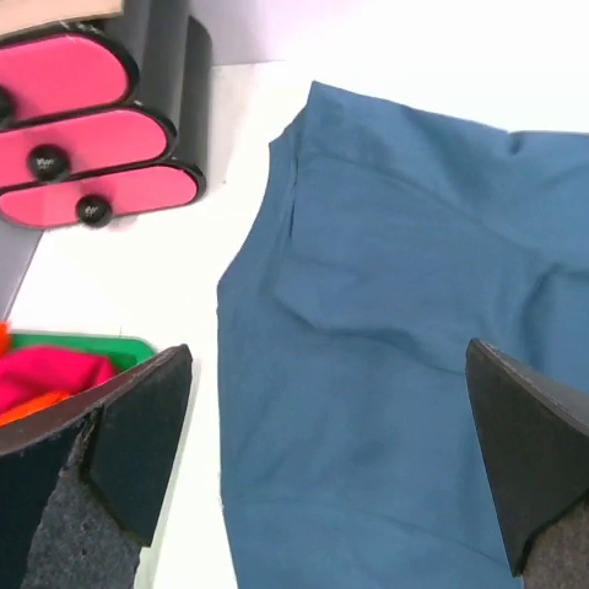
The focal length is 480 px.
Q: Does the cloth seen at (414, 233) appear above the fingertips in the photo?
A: yes
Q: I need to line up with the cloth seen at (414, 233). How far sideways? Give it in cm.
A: right by 6.7
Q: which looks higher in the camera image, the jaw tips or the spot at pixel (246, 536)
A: the jaw tips
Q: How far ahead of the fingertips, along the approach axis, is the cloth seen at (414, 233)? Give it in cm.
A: 19.9
